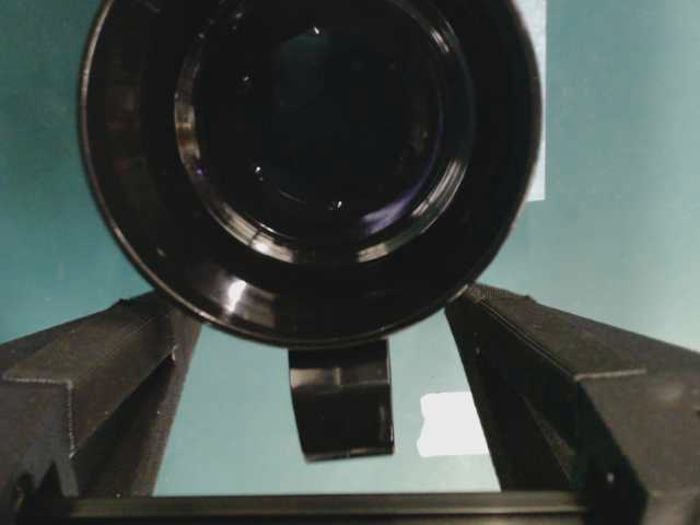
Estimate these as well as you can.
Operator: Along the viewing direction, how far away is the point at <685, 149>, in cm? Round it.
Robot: roughly 17 centimetres
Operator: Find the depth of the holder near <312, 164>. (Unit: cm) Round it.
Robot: roughly 16 centimetres
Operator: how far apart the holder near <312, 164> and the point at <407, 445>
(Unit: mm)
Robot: roughly 81 millimetres
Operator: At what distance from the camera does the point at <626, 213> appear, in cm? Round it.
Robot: roughly 17 centimetres
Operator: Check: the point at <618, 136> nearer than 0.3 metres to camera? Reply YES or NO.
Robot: YES
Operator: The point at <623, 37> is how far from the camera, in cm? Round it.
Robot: roughly 16 centimetres
